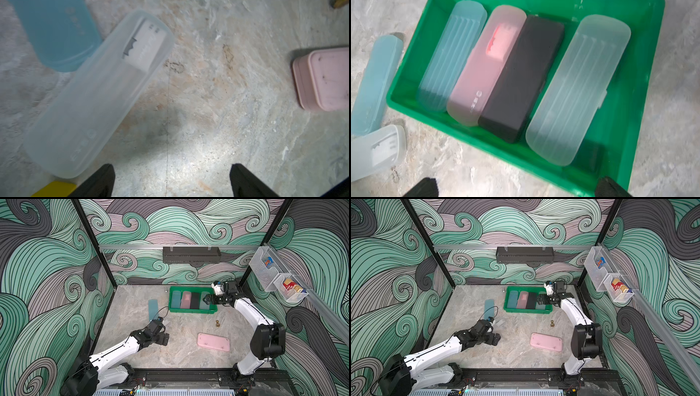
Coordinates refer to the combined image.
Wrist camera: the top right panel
In a straight line, how far is the green storage box seen at (643, 77) from the fingertips in cm?

19

